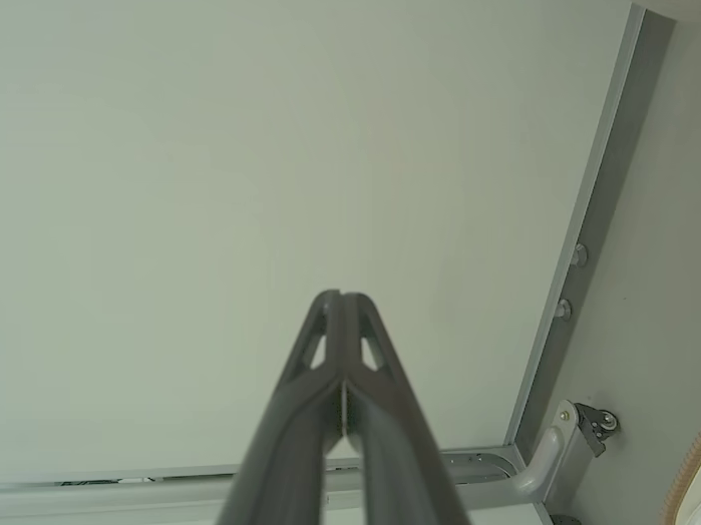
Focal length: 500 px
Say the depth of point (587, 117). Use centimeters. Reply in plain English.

Measured from the camera, point (587, 117) is 65.8 cm away.

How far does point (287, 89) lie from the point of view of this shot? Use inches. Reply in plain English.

Point (287, 89) has a depth from the camera of 23.4 in.

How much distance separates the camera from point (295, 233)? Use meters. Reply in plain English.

Point (295, 233) sits 0.685 m from the camera.

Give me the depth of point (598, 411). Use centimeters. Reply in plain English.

The estimated depth of point (598, 411) from the camera is 74.8 cm.

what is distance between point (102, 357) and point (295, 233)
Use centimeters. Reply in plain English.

distance from point (102, 357) to point (295, 233) is roughly 34.9 cm

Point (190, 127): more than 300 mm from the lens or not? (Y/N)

Y

